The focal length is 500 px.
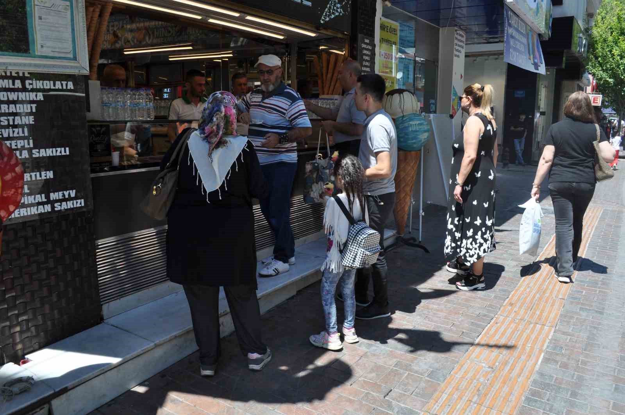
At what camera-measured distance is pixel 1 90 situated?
297 centimetres

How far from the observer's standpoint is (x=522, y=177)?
48.7 ft

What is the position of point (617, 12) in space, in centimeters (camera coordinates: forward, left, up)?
(2653, -1619, 1036)

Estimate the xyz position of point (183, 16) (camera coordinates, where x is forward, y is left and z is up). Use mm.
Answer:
(5609, 1445, 2142)

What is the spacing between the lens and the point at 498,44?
596 inches

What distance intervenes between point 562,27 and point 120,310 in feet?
56.9

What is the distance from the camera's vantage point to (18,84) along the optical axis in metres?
3.06

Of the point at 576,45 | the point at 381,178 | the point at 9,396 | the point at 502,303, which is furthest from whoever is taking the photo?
the point at 576,45

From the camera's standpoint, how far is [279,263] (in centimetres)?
490

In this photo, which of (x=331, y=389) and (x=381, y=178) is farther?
(x=381, y=178)

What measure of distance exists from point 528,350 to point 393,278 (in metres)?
1.84

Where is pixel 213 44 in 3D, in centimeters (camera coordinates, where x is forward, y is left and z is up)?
(783, 156, 255)

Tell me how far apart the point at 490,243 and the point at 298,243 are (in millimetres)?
2141

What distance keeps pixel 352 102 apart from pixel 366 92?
1005mm

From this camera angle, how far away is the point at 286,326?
425 centimetres

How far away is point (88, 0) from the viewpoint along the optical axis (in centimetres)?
372

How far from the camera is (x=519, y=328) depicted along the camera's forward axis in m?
4.30

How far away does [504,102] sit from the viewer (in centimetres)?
1936

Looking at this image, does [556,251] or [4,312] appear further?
[556,251]

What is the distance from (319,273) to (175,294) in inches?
61.2

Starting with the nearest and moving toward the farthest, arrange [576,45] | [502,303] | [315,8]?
[502,303] → [315,8] → [576,45]

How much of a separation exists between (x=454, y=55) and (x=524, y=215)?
5725mm

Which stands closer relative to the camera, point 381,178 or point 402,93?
point 381,178
